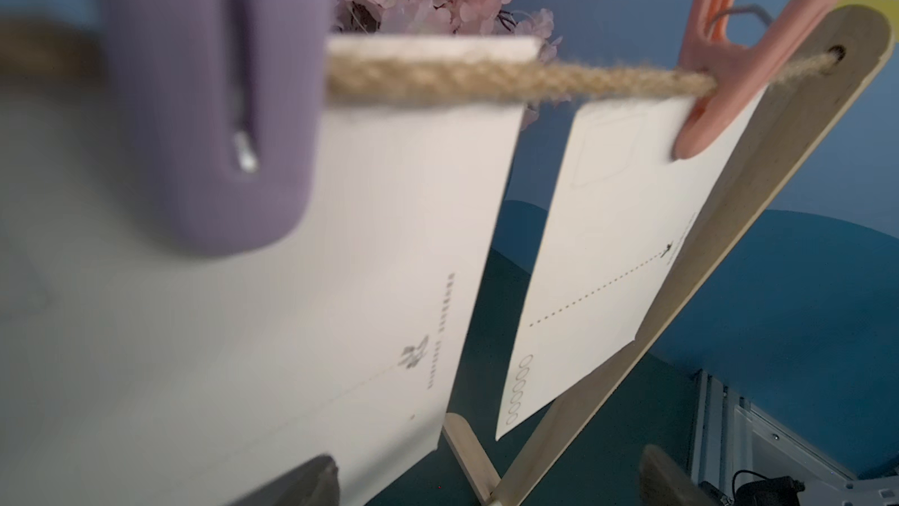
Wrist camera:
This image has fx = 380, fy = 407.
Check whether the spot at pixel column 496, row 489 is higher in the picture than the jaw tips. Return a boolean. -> false
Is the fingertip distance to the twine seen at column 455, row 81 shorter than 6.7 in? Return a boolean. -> true
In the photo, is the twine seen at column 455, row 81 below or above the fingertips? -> above
